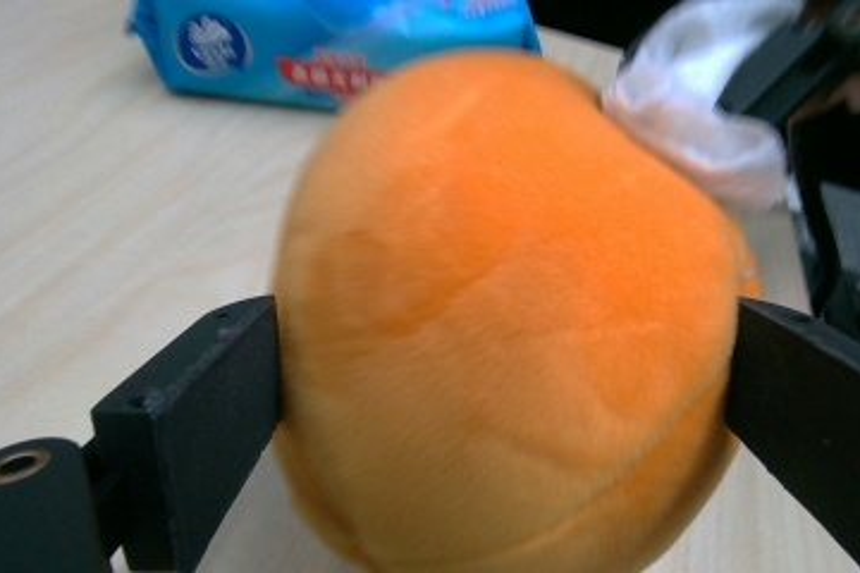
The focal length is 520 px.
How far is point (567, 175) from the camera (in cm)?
8.9
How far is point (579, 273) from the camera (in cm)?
7.9
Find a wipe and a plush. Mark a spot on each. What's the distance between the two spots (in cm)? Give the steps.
Wipe: pixel (290, 53), depth ≈ 25.3 cm
Plush: pixel (514, 273), depth ≈ 8.0 cm
Difference in the image plane ≈ 14.3 cm
Depth difference = 25.3 − 8.0 = 17.3 cm
Distance = √(difference in the image plane² + depth difference²) = √(14.3² + 17.3²) = 22.4 cm
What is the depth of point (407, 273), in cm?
8.2
